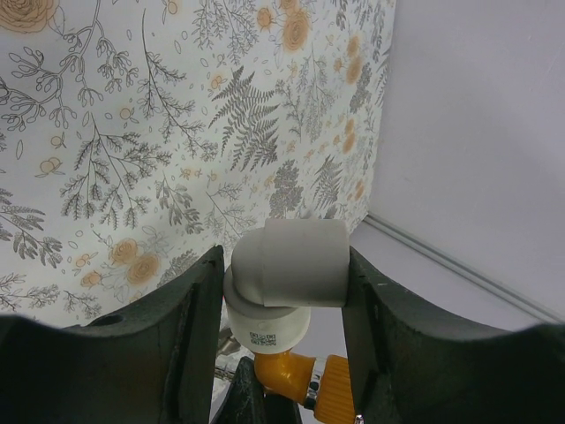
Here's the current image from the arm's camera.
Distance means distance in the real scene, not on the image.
Distance (the point at (474, 340), the point at (91, 256)) ... 34 centimeters
the point at (443, 68) depth value ... 56 centimeters
depth of the point at (497, 128) ... 58 centimeters
the point at (352, 208) depth value ... 85 centimeters
lens-to-point at (474, 340) distance ... 5 centimeters
relative depth the point at (507, 173) wrt the point at (152, 132) ... 32 centimeters
the point at (91, 256) depth ... 32 centimeters
